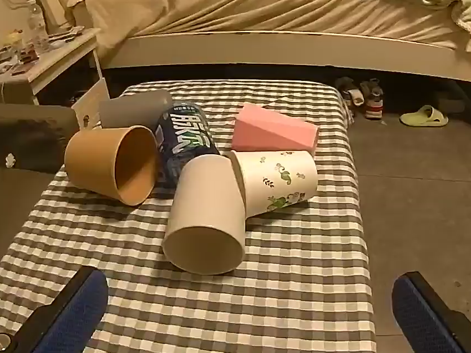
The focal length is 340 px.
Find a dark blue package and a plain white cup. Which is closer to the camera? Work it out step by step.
Dark blue package: pixel (182, 133), depth ≈ 36.6 cm
Plain white cup: pixel (203, 241), depth ≈ 27.5 cm
Depths: 27.5 < 36.6
Answer: plain white cup
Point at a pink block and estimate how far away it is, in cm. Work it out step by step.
Position in the image: (259, 128)
Edge pixels: (235, 125), (316, 139)
Span in pixels = √((316 − 235)² + (139 − 125)²) = 82 px
True span ≈ 9.6 cm
Depth = focal length × true span ÷ span in pixels = 340 × 9.6 ÷ 82 = 39.8 cm
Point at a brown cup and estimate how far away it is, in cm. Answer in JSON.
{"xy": [111, 161], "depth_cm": 32.4}
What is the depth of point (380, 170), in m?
1.18
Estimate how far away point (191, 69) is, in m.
1.57
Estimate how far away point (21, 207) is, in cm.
66.4
